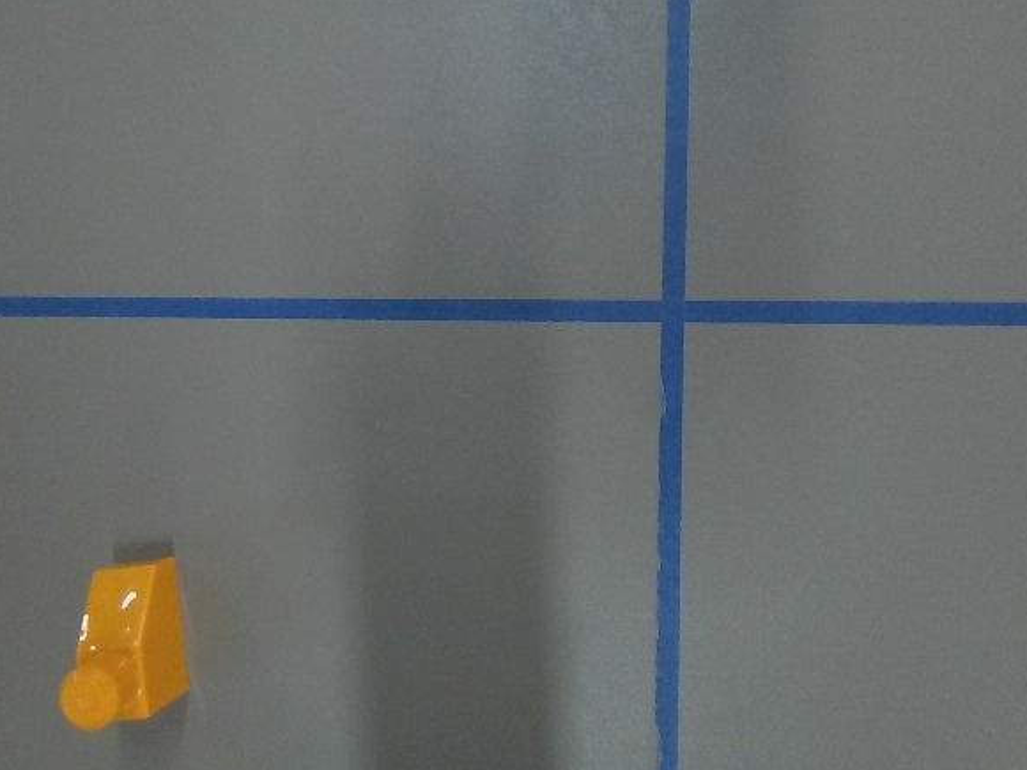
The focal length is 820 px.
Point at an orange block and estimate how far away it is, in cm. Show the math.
Pixel: (131, 671)
Opposite edges: (111, 567), (127, 719)
Size in the image = sqrt((127 - 111)^2 + (719 - 567)^2) = 153 px
Actual size ≈ 6.6 cm
Depth = focal length * actual size / size in the image = 820 * 6.6 / 153 = 35.4 cm
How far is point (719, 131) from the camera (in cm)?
36.4
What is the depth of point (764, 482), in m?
0.356
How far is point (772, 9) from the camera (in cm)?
36.3
